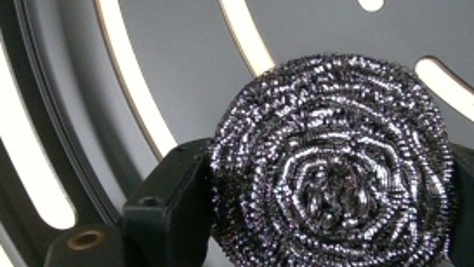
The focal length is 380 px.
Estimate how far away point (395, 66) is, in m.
0.071
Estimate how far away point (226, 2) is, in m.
0.123
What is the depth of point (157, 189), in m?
0.068
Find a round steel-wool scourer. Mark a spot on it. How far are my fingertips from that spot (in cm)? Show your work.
Where the fingertips would meet: pixel (314, 158), depth ≈ 11.2 cm
Round steel-wool scourer: pixel (332, 158), depth ≈ 6.8 cm
Forward = object depth − fingertip depth = 6.8 − 11.2 = -4.4 cm
Right of the fingertips ≈ 0.0 cm
Down from the fingertips ≈ -0.3 cm
Straight-line distance = √(forward² + right² + down²) = √((-4.4)² + 0.0² + (-0.3)²) = 4.4 cm
